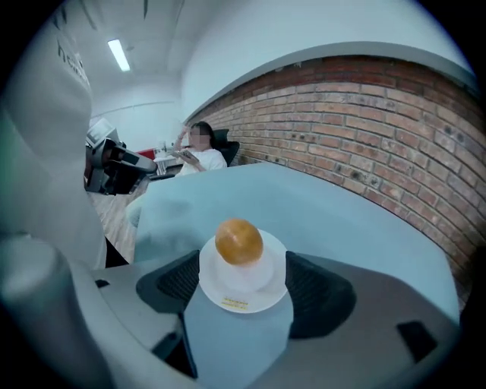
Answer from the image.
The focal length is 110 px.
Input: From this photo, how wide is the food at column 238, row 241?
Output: 65 mm.
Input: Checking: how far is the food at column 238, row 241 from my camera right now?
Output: 140 mm.
